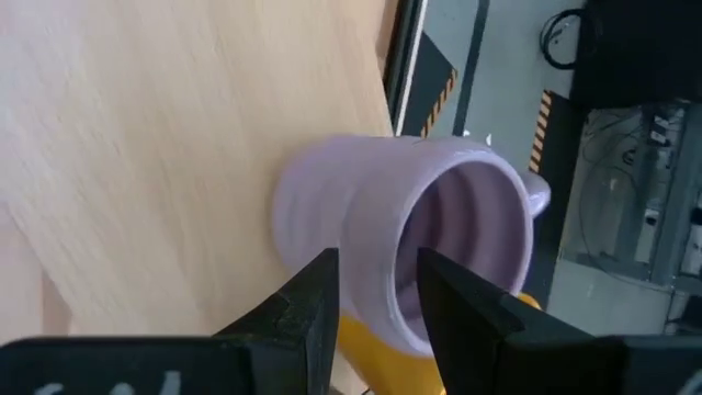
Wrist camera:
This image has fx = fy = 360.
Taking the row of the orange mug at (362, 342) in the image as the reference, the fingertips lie above it.
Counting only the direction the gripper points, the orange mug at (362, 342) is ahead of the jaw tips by 7.5 cm.
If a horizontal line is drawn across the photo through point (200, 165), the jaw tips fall below it.
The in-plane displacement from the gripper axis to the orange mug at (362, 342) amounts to 0.2 cm left and 10.0 cm down.
